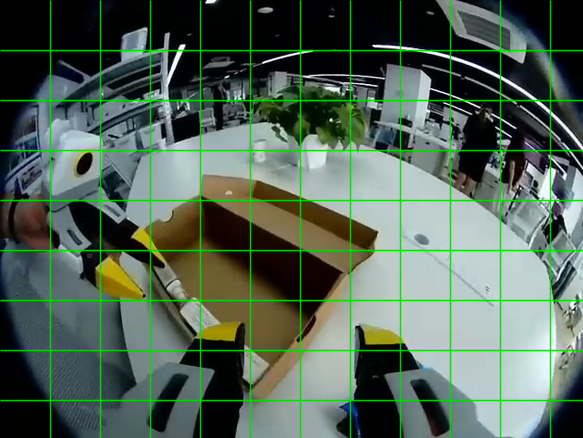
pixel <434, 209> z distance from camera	50 centimetres
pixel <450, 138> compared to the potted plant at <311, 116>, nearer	the potted plant at <311, 116>
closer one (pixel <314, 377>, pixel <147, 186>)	pixel <314, 377>
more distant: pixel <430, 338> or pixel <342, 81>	pixel <342, 81>
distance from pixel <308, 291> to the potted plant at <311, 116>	49 centimetres
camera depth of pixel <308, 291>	25 centimetres
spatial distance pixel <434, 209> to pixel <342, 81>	659 centimetres
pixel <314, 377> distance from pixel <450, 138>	580 centimetres
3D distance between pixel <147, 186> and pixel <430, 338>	94 centimetres
